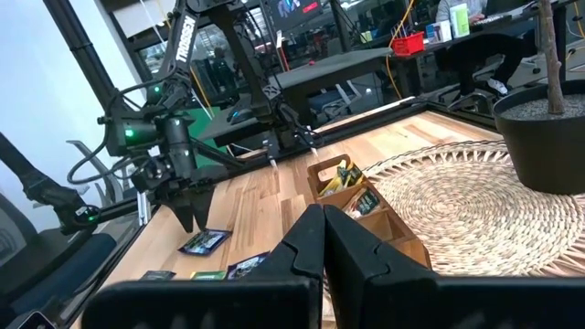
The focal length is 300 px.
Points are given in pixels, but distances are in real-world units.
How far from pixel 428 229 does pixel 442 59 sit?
267.7cm

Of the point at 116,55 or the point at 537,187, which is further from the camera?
the point at 116,55

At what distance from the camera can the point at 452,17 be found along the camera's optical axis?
2.214 meters

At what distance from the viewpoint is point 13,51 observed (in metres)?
2.198

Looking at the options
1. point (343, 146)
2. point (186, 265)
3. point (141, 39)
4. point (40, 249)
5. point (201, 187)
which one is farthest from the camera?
point (141, 39)

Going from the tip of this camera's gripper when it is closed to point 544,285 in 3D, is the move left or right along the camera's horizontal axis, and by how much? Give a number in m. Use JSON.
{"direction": "right", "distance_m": 0.019}

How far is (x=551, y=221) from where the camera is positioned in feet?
0.988

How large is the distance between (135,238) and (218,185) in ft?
0.719

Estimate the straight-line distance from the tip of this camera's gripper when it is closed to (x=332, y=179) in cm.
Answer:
35.4

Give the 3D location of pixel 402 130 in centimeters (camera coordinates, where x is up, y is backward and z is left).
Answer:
(8.2, -68.0, -23.8)

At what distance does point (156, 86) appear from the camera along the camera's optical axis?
1.695 feet

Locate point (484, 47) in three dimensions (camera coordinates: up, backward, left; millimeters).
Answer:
(962, -2393, -1515)

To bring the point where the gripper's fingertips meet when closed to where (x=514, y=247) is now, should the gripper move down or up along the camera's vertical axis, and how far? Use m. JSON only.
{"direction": "down", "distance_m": 0.061}

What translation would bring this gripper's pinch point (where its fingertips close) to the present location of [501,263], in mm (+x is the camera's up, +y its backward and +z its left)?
(-73, -166, -179)

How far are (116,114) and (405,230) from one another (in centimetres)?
46.0

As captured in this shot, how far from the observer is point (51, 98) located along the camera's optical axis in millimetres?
2357

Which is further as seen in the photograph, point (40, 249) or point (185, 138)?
point (40, 249)

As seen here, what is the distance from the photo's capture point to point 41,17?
237.5cm

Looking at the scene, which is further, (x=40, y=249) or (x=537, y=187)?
(x=40, y=249)

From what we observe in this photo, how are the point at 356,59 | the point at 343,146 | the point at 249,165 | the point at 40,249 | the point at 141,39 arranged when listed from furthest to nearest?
the point at 141,39 > the point at 40,249 > the point at 356,59 > the point at 249,165 > the point at 343,146

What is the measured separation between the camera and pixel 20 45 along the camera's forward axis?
7.351 feet

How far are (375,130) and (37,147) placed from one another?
263.9 centimetres

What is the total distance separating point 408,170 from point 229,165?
1.502ft

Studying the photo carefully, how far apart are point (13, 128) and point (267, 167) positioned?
2.435m

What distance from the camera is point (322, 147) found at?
0.759 m

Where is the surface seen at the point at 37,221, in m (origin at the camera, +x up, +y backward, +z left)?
(-0.309, -1.622, 1.452)

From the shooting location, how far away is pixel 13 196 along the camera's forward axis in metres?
1.576
